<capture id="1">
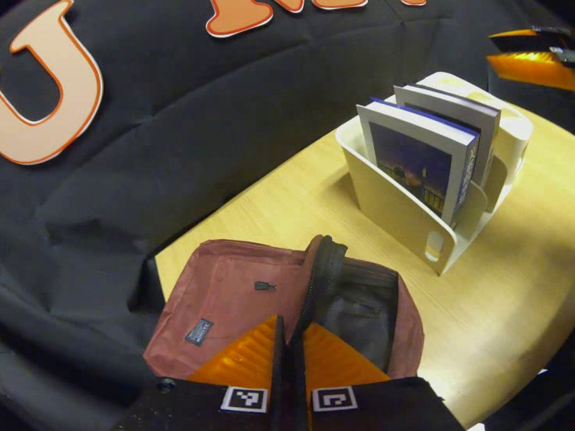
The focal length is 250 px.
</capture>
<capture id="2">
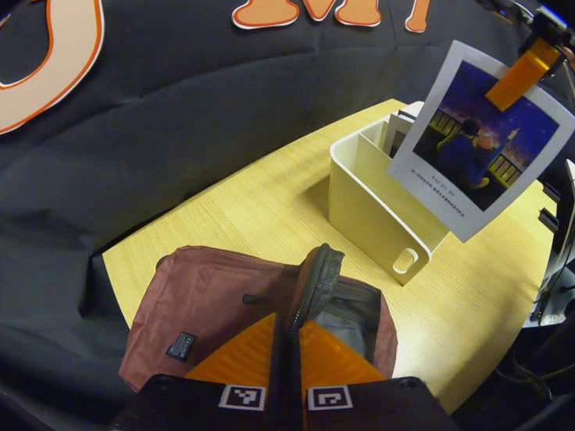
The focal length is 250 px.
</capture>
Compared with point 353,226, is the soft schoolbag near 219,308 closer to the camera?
yep
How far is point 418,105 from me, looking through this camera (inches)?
19.1 inches
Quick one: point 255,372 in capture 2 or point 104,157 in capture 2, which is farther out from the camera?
point 104,157 in capture 2
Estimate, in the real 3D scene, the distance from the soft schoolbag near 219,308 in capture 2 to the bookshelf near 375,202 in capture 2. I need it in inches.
11.3 inches
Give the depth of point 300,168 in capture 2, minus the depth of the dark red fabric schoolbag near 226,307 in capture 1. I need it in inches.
11.1 inches
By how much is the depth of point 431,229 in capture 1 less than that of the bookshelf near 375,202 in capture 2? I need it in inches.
2.4 inches
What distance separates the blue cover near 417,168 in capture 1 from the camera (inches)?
11.5 inches
